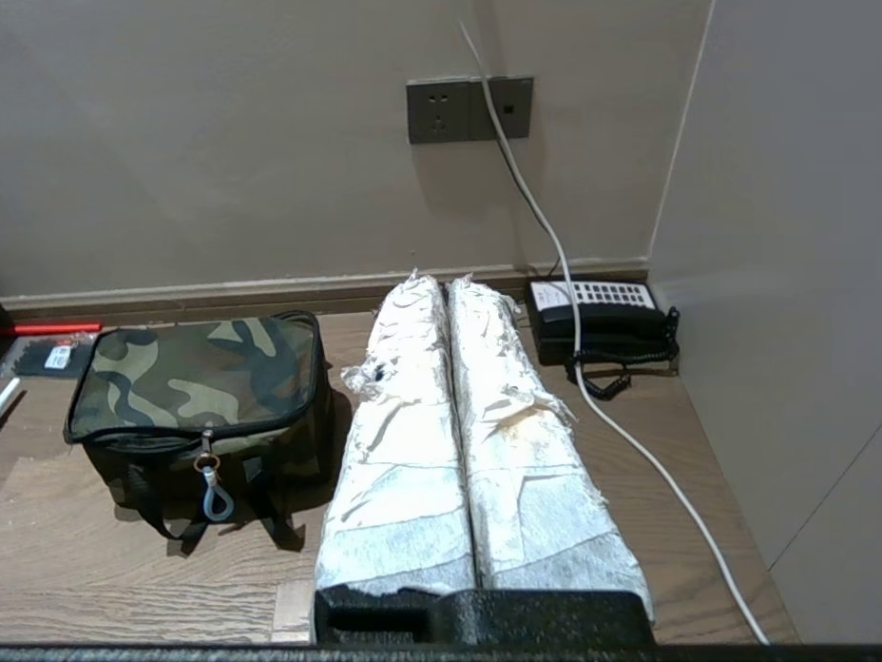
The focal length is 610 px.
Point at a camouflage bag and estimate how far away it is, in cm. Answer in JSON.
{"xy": [201, 412], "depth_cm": 75.4}
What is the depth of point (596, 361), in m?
0.96
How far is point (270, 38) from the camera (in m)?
0.80
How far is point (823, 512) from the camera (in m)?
0.63
